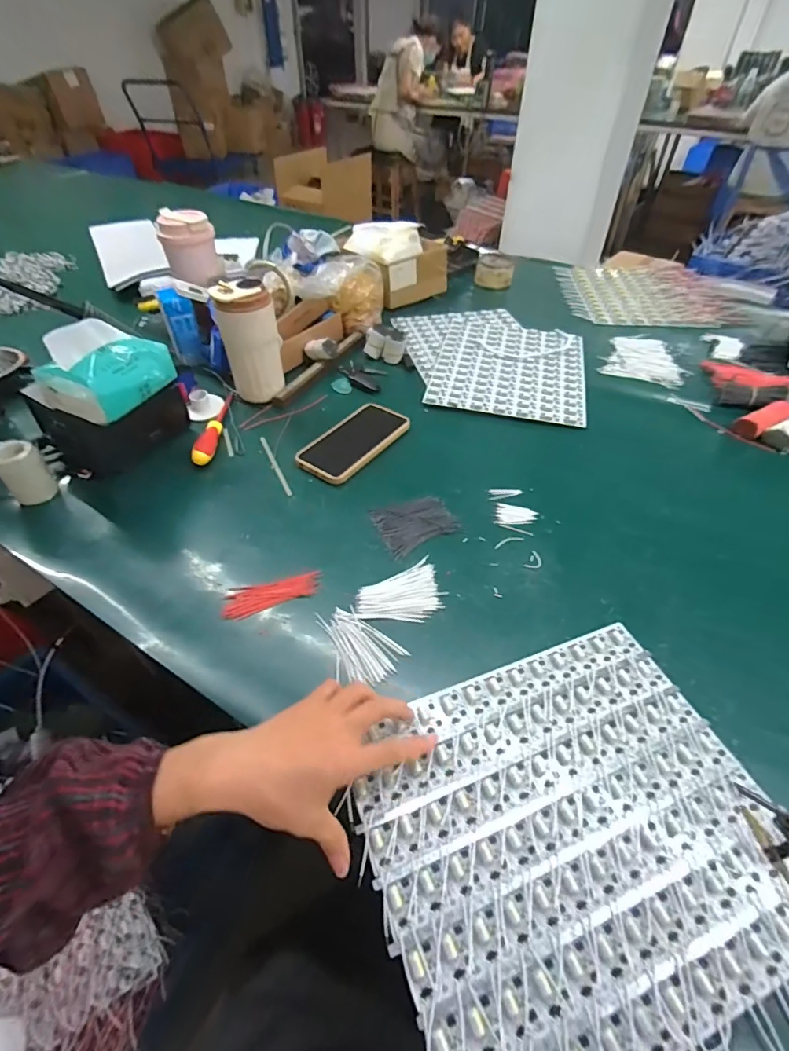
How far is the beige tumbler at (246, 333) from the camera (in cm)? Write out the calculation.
Edge pixels: (236, 280), (263, 404)
Physical size parallel to the image plane ≈ 18.5 cm
Apparent size = √((263 − 236)² + (404 − 280)²) = 127 px
Focal length ≈ 480 px
Distance = focal length × physical size / apparent size = 480 × 18.5 / 127 = 69.9 cm
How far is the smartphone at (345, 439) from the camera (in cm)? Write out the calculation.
Edge pixels: (311, 474), (398, 413)
Physical size parallel to the image plane ≈ 14.8 cm
Apparent size = √((398 − 311)² + (474 − 413)²) = 106 px
Distance = focal length × physical size / apparent size = 480 × 14.8 / 106 = 67.0 cm
